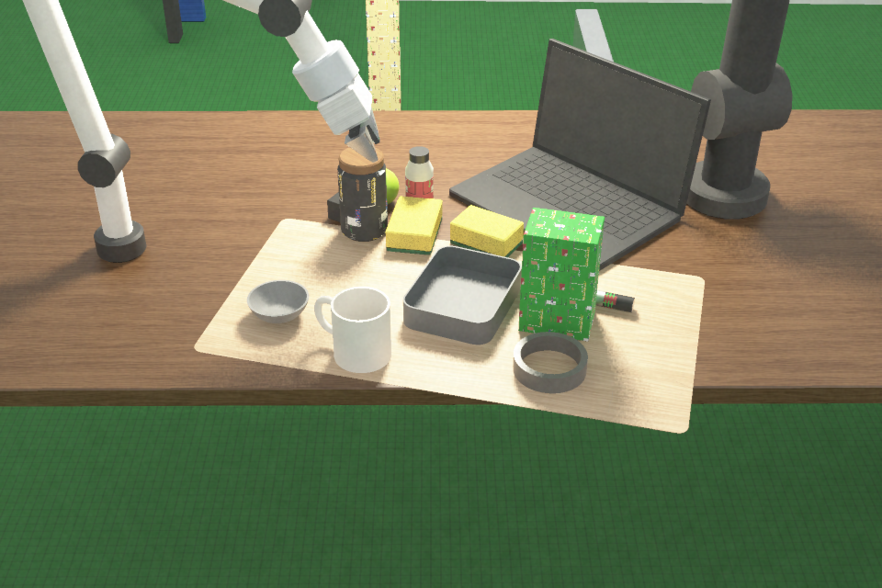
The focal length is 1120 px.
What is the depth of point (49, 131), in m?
1.933
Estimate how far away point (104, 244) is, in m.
1.590
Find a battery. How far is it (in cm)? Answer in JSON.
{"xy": [615, 301], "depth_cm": 150.7}
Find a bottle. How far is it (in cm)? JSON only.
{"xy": [419, 174], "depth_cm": 167.2}
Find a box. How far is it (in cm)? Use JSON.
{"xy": [559, 272], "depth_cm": 141.1}
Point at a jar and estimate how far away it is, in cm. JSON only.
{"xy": [362, 196], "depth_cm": 160.2}
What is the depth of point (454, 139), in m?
1.914
